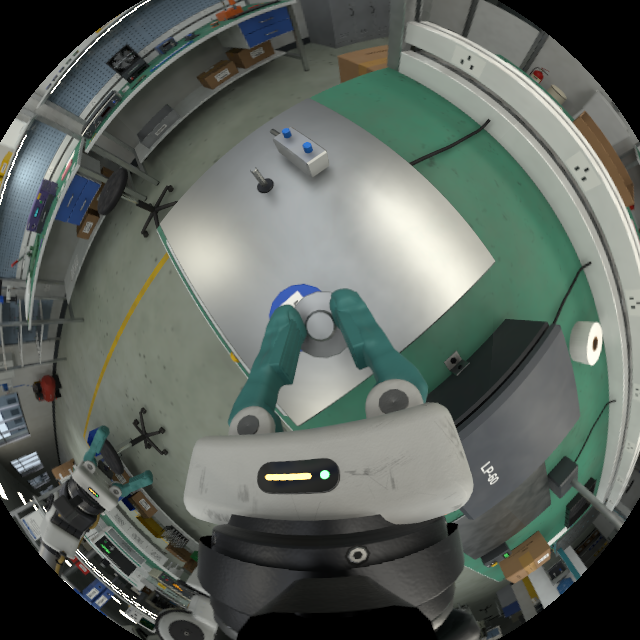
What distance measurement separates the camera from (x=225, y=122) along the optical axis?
1.198m

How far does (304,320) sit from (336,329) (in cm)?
2.0

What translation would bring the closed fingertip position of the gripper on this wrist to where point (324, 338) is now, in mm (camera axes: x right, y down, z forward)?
(4, 14, -2)

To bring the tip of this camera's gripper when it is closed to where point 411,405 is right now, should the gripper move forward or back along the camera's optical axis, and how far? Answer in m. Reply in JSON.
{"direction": "back", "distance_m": 0.065}

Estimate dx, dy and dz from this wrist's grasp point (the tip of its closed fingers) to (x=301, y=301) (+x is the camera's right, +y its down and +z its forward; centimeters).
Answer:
(-0.9, -0.7, 0.7)

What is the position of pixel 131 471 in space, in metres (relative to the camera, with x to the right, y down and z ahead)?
(-2.389, 1.920, 1.573)

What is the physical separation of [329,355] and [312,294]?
37 mm

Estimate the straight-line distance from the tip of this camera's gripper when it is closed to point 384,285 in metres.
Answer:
0.121

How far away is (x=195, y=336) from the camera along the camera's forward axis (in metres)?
1.272

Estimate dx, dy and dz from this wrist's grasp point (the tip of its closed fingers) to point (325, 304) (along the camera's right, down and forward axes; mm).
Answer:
(5, -5, 5)

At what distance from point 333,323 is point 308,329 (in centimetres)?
1.4

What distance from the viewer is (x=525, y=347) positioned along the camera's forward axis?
0.184 meters

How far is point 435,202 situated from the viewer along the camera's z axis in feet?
0.670

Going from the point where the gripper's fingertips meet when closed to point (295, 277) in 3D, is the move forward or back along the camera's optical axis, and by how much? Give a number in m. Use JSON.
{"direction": "forward", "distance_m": 0.108}

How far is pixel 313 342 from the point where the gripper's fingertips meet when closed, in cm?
1.9

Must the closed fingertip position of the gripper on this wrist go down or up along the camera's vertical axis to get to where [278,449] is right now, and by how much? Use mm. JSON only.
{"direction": "down", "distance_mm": 34}

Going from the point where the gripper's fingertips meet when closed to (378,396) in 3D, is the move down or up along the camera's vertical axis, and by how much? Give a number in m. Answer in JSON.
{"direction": "down", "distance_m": 0.027}

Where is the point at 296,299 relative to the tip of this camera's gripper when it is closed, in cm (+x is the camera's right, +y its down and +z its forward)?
(-1.9, -1.4, 6.7)

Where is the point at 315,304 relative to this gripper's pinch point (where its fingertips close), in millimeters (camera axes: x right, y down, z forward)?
(-1, -6, 6)

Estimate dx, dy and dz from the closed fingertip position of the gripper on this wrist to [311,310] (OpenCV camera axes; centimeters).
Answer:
(-0.3, -0.2, 0.7)
